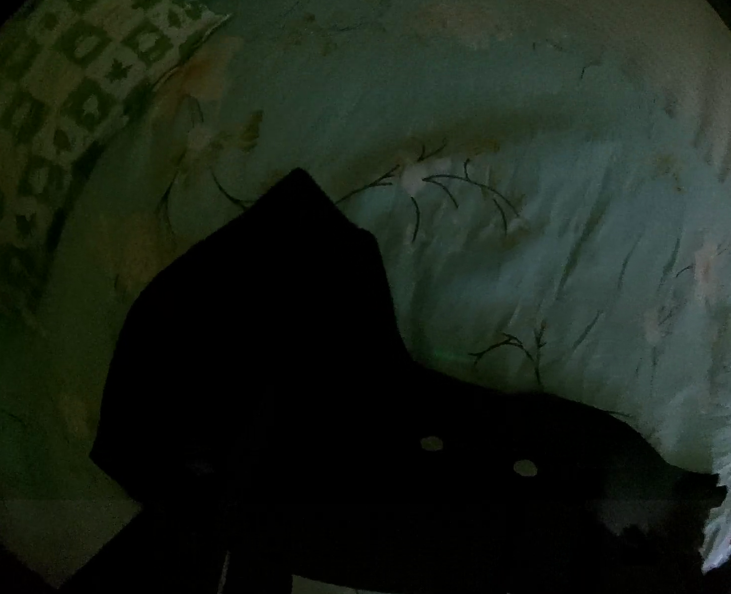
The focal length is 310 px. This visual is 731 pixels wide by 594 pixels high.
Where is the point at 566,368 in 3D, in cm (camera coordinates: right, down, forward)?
(14.8, 5.2, 18.6)

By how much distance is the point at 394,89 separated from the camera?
0.195m

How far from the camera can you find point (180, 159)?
7.37 inches

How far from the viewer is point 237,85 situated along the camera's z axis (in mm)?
194

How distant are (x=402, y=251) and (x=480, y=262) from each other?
0.053 m

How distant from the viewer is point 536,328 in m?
0.188

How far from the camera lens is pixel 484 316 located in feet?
0.609

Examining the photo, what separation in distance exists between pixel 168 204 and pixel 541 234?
273mm

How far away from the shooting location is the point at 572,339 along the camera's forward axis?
190 millimetres

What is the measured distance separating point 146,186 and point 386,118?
190 millimetres

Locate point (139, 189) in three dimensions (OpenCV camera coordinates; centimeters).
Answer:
(-17.5, -8.4, 18.1)

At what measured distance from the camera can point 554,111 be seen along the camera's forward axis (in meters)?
0.193

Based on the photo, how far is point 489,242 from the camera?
0.193 metres

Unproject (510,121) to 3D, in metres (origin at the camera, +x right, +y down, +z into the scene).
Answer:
(0.114, -0.139, 0.194)

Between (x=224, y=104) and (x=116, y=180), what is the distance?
0.105 meters

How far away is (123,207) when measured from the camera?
0.582 feet

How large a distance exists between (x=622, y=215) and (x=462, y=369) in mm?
206
